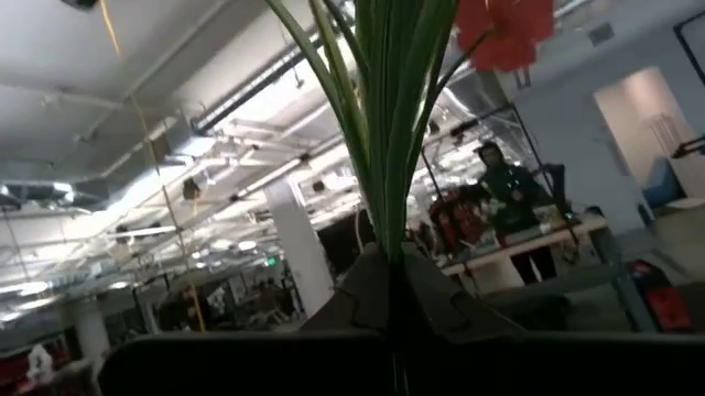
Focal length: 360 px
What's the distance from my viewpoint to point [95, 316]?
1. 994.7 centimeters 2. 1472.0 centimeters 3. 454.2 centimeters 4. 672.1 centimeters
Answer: 3
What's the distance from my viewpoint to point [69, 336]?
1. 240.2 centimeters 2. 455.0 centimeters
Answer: 2
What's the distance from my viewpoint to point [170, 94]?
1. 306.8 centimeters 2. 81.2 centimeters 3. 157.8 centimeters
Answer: 1
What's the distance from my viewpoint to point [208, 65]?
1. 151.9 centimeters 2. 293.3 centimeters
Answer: 2
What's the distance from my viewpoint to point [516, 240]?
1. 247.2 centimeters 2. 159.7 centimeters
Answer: 1
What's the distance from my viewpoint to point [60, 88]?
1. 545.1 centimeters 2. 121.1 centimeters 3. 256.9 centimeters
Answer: 3
